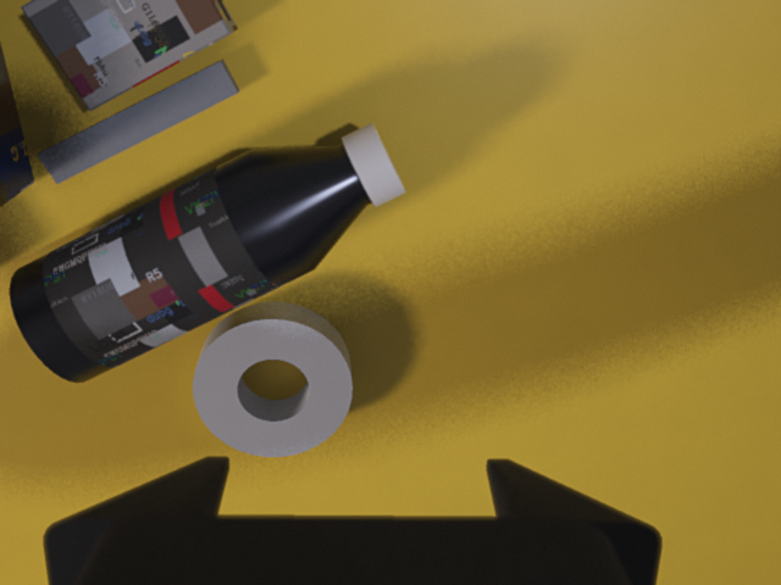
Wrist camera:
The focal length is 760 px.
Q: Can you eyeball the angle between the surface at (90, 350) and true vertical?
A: 69°
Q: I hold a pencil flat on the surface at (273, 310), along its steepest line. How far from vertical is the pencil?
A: 0°
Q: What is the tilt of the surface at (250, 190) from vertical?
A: 50°
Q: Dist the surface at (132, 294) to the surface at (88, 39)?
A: 9.2 centimeters
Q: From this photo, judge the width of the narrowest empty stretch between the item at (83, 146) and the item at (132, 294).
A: 2.3 centimeters
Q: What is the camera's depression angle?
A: 67°
